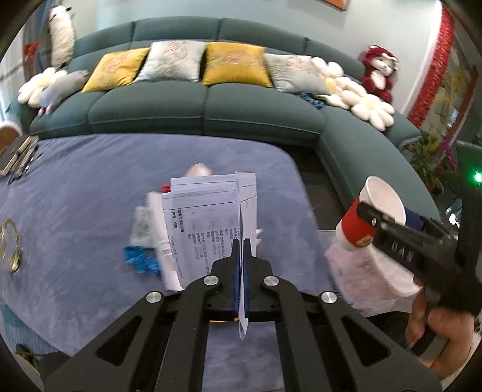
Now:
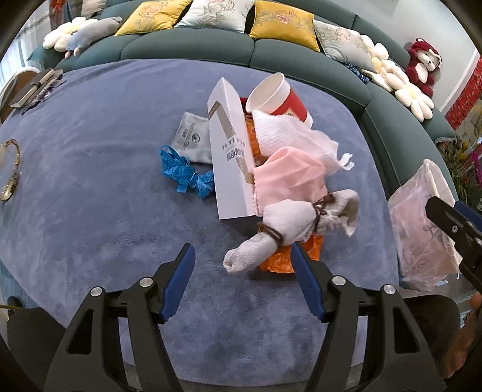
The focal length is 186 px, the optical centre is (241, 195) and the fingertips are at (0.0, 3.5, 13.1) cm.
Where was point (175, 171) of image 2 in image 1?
[134, 260]
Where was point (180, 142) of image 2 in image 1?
[136, 233]
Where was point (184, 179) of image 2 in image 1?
[141, 264]
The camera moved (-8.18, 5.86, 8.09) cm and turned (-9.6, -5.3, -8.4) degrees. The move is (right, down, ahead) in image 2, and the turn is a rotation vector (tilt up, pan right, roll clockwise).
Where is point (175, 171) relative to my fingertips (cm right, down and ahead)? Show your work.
In image 1: (134, 260)
Lens distortion: too large to triangulate
Depth by eye ≈ 18.1 cm
Right of the camera ≈ -6.8 cm
Down from the camera ≈ -2.5 cm
From the fingertips = (right, down, depth) − fingertips = (-6.8, -2.5, 18.1) − (0.0, 3.5, 13.1) = (-6.8, -6.0, 5.0) cm
Would the fingertips close on that exact spot? no
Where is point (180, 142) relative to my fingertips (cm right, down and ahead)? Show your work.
In image 1: (136, 233)
Lens distortion: too large to triangulate
Depth by eye ≈ 22.3 cm
Right of the camera ≈ -7.9 cm
Down from the camera ≈ -6.8 cm
From the fingertips = (right, down, depth) − fingertips = (-7.9, -6.8, 22.3) − (0.0, 3.5, 13.1) = (-7.9, -10.3, 9.2) cm
Would the fingertips close on that exact spot? no
